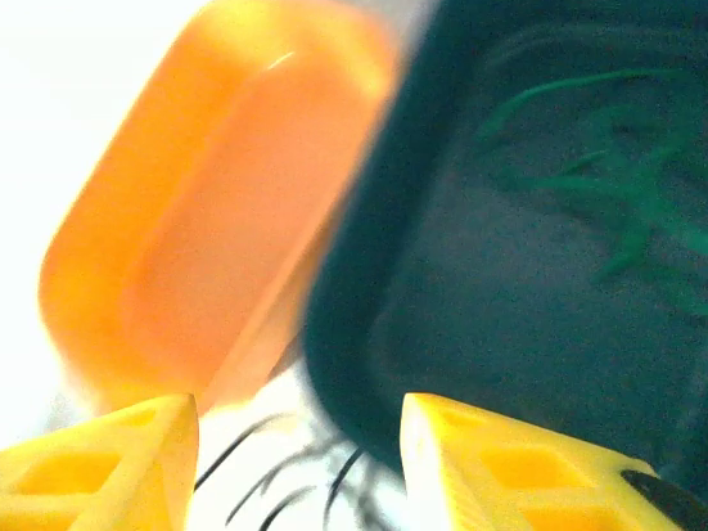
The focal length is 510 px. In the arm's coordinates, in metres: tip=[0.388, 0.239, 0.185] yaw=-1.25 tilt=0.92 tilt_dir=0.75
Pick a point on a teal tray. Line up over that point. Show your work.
Teal tray: pixel (483, 283)
Going straight down, the gripper lands at: (471, 415)
Gap right in the image ≈ 0.013 m
Gap up in the image ≈ 0.061 m
Image right, in the arm's axes = (cos(yaw), sin(yaw)) = (cos(-1.25), sin(-1.25)) = (0.315, -0.949)
Image up, in the arm's axes = (-sin(yaw), cos(yaw)) = (0.949, 0.315)
Move = gap right · image right + gap up · image up = 0.013 · (0.315, -0.949) + 0.061 · (0.949, 0.315) = (0.062, 0.007) m
New position = tip + move = (0.388, 0.239) + (0.062, 0.007) = (0.450, 0.246) m
Length of the move = √(0.062² + 0.007²) = 0.062 m
Lined up to begin with (within 0.02 m)? 0.062 ≥ 0.02, so no
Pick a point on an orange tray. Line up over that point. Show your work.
Orange tray: pixel (186, 248)
Going straight down, the gripper lands at: (471, 415)
Gap right in the image ≈ -0.173 m
Gap up in the image ≈ 0.107 m
Image right, in the arm's axes = (cos(yaw), sin(yaw)) = (cos(-1.25), sin(-1.25)) = (0.315, -0.949)
Image up, in the arm's axes = (-sin(yaw), cos(yaw)) = (0.949, 0.315)
Move = gap right · image right + gap up · image up = -0.173 · (0.315, -0.949) + 0.107 · (0.949, 0.315) = (0.047, 0.198) m
New position = tip + move = (0.388, 0.239) + (0.047, 0.198) = (0.435, 0.437) m
Length of the move = √(0.047² + 0.198²) = 0.204 m
Lined up to begin with (within 0.02 m)? 0.204 ≥ 0.02, so no
